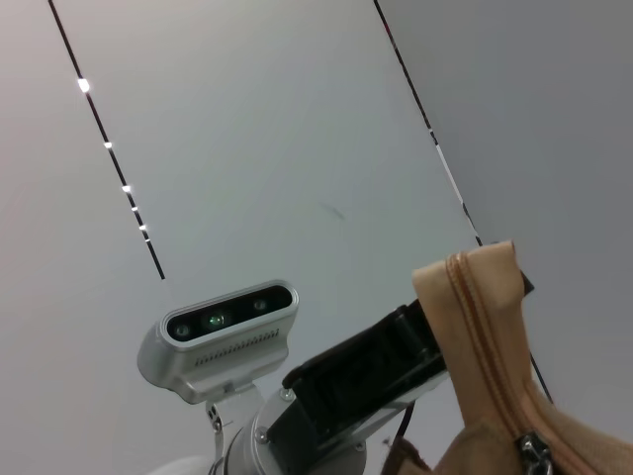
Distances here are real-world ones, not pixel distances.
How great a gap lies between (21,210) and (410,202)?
0.50 metres

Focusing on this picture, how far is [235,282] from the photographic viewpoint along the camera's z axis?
2.540 feet

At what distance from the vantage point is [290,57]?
823 millimetres

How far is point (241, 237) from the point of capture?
782 millimetres

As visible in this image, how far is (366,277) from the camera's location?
0.81 m

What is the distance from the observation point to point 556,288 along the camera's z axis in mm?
753

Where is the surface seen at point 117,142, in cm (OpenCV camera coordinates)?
(-26.2, -12.3, 76.7)

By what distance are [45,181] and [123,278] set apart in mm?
152

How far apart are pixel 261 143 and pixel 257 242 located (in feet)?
0.44

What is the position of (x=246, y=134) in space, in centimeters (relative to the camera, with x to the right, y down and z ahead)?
(-10.2, -14.0, 79.9)

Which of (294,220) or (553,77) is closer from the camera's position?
(553,77)

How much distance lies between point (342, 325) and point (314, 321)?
39 millimetres

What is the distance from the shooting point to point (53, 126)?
75.4 cm

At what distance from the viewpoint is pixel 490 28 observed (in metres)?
0.69

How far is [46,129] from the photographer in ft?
2.47

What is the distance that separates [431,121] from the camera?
2.794ft

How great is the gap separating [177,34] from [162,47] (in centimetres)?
2.7

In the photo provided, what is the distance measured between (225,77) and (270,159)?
125 mm

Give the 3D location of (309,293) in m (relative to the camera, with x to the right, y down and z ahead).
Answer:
(-0.019, 0.072, 0.791)

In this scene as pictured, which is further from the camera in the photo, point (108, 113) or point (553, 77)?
point (108, 113)
